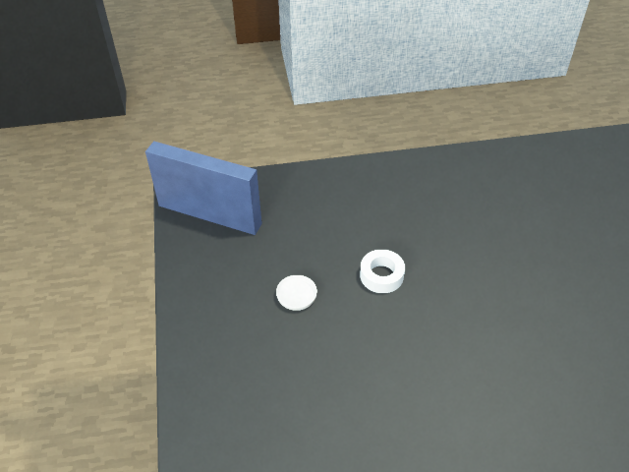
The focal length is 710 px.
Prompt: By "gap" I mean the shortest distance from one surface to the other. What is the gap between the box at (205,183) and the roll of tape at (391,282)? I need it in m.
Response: 0.152 m

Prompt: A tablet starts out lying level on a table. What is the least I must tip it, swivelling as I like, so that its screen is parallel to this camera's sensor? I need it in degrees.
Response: 41°

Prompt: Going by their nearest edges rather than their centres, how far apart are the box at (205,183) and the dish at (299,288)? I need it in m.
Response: 0.090 m

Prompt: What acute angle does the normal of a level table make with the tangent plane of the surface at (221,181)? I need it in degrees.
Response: 0°

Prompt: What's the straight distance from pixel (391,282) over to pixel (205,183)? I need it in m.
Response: 0.268 m

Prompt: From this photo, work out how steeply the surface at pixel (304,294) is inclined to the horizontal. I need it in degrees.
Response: 0°

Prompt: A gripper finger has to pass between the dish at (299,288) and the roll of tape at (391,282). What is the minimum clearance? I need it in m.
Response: 0.060 m

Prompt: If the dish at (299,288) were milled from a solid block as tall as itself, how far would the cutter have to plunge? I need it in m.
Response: 0.007 m

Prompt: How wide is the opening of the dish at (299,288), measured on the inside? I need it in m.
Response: 0.048 m

